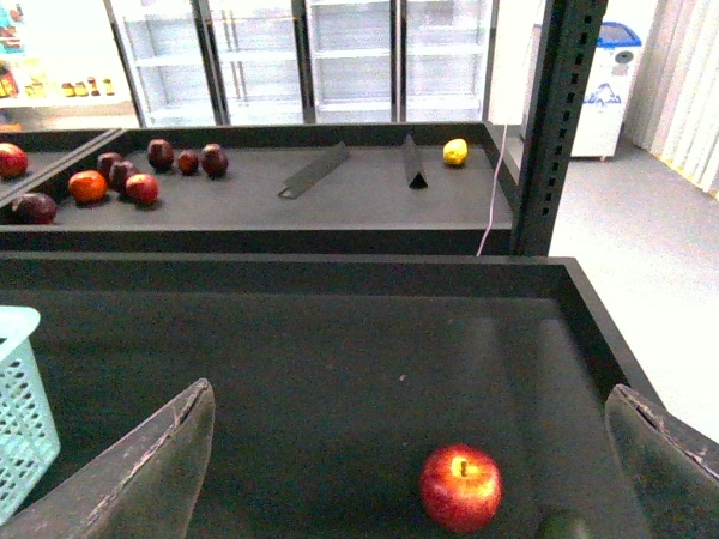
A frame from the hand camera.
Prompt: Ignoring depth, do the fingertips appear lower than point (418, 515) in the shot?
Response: no

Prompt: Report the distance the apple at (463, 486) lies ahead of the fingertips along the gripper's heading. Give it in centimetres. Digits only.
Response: 23.3

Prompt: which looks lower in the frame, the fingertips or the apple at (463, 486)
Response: the apple at (463, 486)

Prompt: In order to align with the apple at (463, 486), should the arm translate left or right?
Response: right

